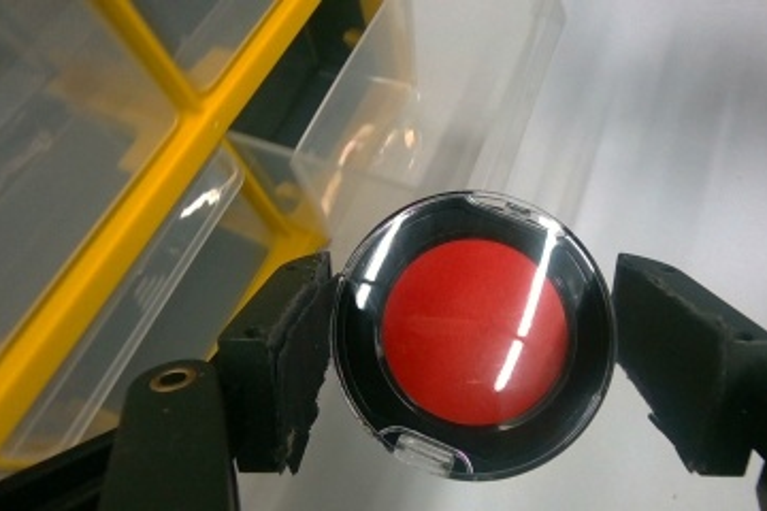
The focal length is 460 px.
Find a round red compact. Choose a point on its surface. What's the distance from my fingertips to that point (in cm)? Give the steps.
Where the fingertips would meet: pixel (472, 286), depth ≈ 11.4 cm
Round red compact: pixel (474, 331), depth ≈ 8.6 cm
Ahead = object depth − fingertip depth = 8.6 − 11.4 = -2.8 cm
Right of the fingertips ≈ -0.2 cm
Down from the fingertips ≈ 0.7 cm
Distance = √(ahead² + right² + down²) = √((-2.8)² + (-0.2)² + 0.7²) = 2.9 cm
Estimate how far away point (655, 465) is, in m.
0.219
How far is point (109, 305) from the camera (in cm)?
14.9
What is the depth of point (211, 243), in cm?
20.0
